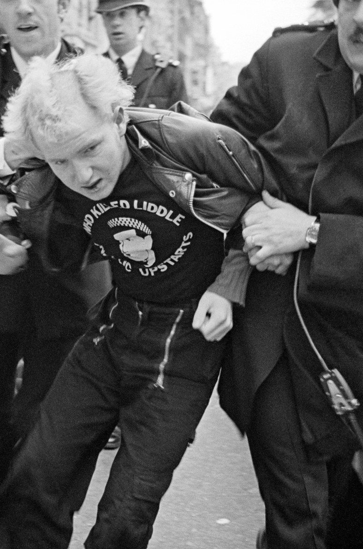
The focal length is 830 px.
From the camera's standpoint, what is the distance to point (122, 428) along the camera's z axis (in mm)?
2270

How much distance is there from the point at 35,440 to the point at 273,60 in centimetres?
119

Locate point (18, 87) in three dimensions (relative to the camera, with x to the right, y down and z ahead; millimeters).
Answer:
(-509, -586, 2618)

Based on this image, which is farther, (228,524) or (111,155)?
(228,524)

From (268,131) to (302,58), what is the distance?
20 centimetres

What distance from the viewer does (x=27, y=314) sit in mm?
2695

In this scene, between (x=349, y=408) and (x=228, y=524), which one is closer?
(x=349, y=408)

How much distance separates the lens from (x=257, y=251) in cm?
204

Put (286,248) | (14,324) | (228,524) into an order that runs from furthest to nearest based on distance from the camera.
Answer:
(228,524), (14,324), (286,248)

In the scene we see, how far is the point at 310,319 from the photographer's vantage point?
7.02 ft

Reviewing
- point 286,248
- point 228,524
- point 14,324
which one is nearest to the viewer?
point 286,248

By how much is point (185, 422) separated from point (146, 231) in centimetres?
52

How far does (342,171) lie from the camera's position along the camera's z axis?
2.02m

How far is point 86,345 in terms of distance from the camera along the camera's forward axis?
2369 millimetres

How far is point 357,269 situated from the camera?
1.98 m

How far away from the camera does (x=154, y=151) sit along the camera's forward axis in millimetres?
2111

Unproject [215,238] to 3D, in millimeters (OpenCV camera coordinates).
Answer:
(92, -95, 2250)

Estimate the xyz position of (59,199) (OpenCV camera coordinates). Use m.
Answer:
(-0.33, -0.20, 2.26)

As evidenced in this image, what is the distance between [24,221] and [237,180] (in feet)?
1.97

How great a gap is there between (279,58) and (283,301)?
0.62m

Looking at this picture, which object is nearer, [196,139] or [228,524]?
[196,139]

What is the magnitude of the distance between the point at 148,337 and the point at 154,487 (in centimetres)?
40

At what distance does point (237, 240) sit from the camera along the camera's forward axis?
2.16 metres
